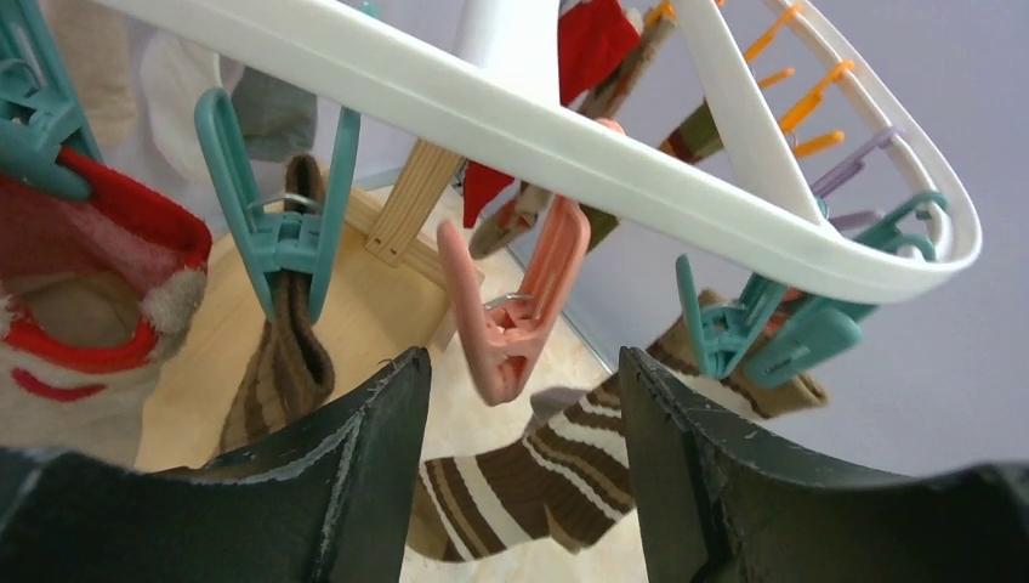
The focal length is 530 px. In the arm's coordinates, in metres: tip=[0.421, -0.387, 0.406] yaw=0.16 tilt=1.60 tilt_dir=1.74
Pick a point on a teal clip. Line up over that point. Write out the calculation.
Teal clip: at (44, 124)
Spot straight below the gripper: (523, 359)
Error right in the picture ≈ -0.123 m
Error up in the picture ≈ 0.018 m
Picture right, in the arm's axes = (cos(yaw), sin(yaw)) = (cos(0.16), sin(0.16)) = (0.987, 0.159)
Picture up, in the arm's axes = (-sin(yaw), cos(yaw)) = (-0.159, 0.987)
Move = error right × picture right + error up × picture up = -0.123 × (0.987, 0.159) + 0.018 × (-0.159, 0.987) = (-0.124, -0.002) m
New position = tip + move = (0.421, -0.387) + (-0.124, -0.002) = (0.297, -0.389) m
Distance to move = √((-0.124)² + (-0.002)²) = 0.124 m
Already lined up (within 0.02 m)? 0.124 ≥ 0.02, so no
